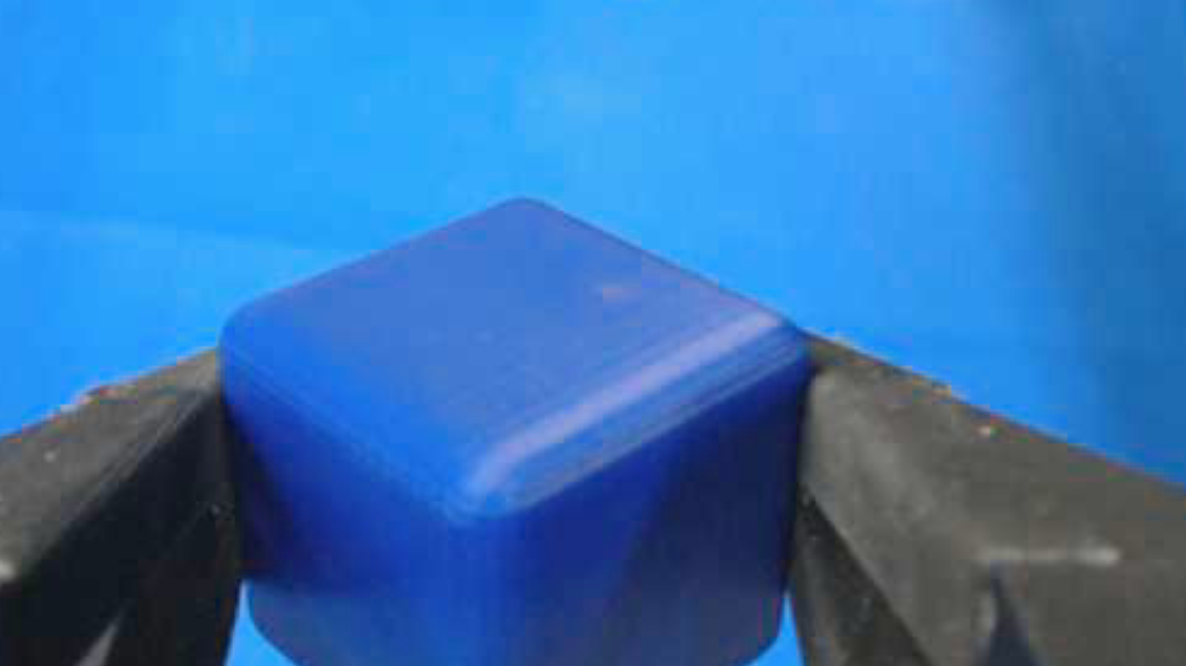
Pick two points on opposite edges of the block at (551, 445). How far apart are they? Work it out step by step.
True size ≈ 5.7 cm
Edges: (272, 643), (755, 302)
Size in the image = √((755 − 272)² + (643 − 302)²) = 591 px
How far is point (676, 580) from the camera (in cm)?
13.6
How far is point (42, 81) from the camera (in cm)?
58.0
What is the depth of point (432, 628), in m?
0.13
